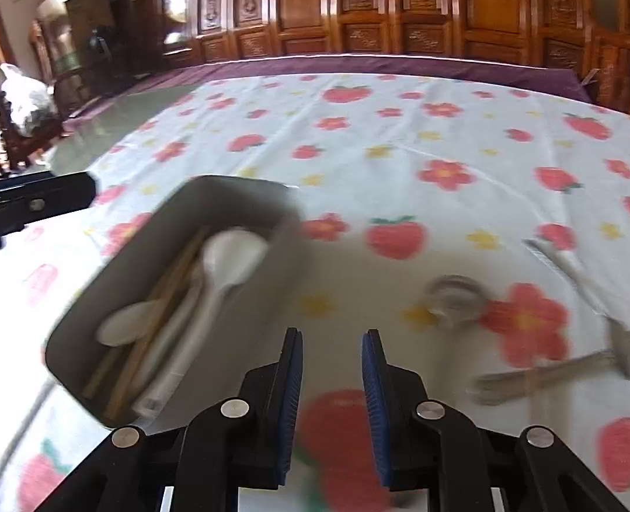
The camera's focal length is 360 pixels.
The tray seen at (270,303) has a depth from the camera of 9.5 inches.
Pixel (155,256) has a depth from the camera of 11.2 inches.
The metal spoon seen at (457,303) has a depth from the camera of 9.2 inches.
